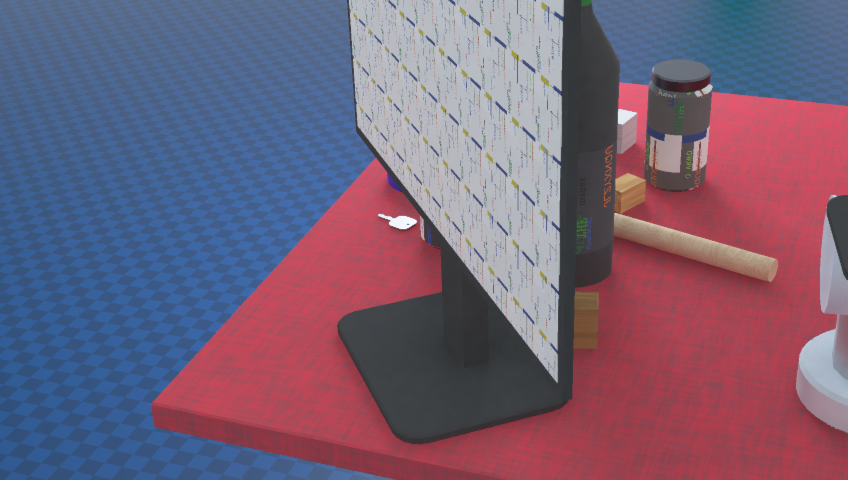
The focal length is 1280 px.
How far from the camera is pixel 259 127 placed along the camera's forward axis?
10.517 ft

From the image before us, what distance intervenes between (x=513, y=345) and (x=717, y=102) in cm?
66.1

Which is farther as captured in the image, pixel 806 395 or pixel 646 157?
pixel 646 157

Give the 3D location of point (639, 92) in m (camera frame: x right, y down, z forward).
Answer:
(0.298, -0.204, 1.780)

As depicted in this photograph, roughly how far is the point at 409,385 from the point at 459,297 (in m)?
0.094

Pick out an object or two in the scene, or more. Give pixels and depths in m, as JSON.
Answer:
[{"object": "block", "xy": [629, 192], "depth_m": 1.473}, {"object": "key", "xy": [399, 222], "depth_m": 1.471}]

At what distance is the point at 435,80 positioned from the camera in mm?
1082

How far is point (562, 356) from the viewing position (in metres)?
0.930

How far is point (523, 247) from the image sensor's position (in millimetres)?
960

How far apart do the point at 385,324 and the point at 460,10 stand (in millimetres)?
392

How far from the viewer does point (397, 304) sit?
4.282 ft

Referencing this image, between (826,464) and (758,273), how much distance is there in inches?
11.46

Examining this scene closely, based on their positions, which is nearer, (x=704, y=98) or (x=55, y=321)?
(x=704, y=98)

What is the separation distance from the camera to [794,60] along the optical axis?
3455 mm

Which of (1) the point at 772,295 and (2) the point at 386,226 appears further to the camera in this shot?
(2) the point at 386,226

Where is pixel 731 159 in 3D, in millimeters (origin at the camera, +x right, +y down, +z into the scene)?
(380, -99, 1587)

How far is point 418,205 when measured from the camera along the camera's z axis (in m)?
1.207

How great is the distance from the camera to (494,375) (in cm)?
119.1
